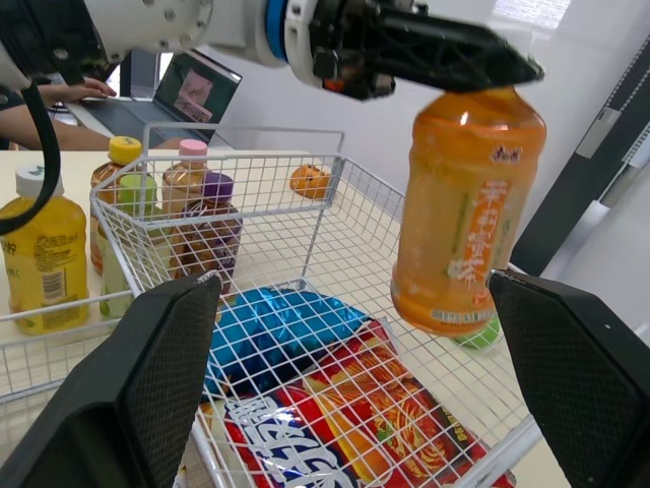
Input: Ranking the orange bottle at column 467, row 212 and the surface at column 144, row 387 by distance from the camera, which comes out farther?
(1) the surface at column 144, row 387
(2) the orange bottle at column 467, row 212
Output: 2
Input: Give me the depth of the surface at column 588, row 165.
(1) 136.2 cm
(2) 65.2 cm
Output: 2
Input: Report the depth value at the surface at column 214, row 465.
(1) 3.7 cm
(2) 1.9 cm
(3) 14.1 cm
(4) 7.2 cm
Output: 3
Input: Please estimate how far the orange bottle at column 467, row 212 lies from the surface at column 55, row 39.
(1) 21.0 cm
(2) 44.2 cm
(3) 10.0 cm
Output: 1
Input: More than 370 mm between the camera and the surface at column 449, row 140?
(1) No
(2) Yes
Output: 1
